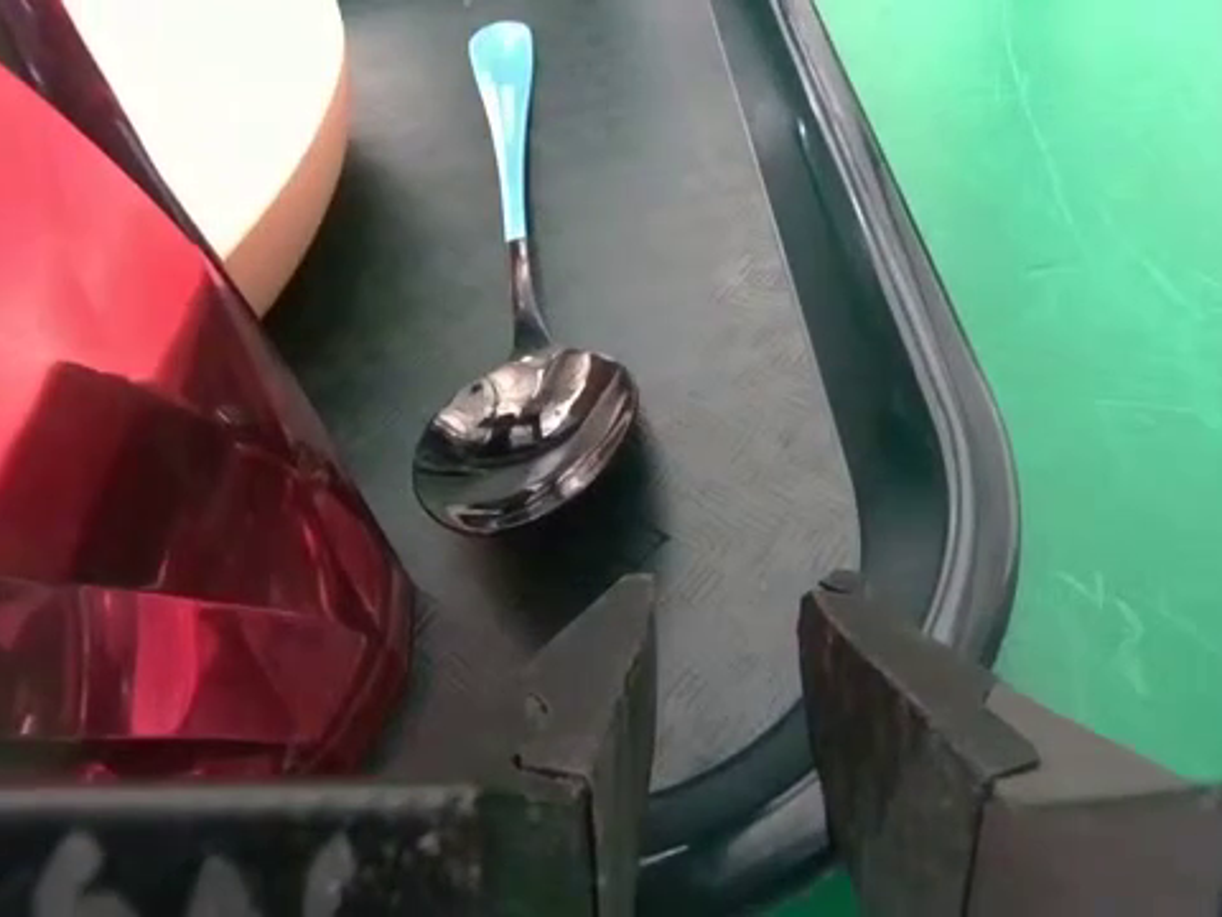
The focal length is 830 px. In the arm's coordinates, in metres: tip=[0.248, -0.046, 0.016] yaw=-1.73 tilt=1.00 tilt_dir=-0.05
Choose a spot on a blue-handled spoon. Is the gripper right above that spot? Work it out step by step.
Blue-handled spoon: pixel (520, 441)
Going straight down, the gripper lands at: (756, 728)
Gap right in the image: about -0.042 m
Gap up in the image: about 0.053 m
Image right, in the arm's axes = (cos(yaw), sin(yaw)) = (cos(-1.73), sin(-1.73)) = (-0.159, -0.987)
Image up, in the arm's axes = (-sin(yaw), cos(yaw)) = (0.987, -0.159)
Move = gap right * image right + gap up * image up = -0.042 * (-0.159, -0.987) + 0.053 * (0.987, -0.159) = (0.059, 0.033) m
Goal = tip + move = (0.248, -0.046) + (0.059, 0.033) = (0.307, -0.013) m
Length of the move = sqrt(0.059^2 + 0.033^2) = 0.068 m
Lined up (within 0.02 m)? 0.068 >= 0.02, so no
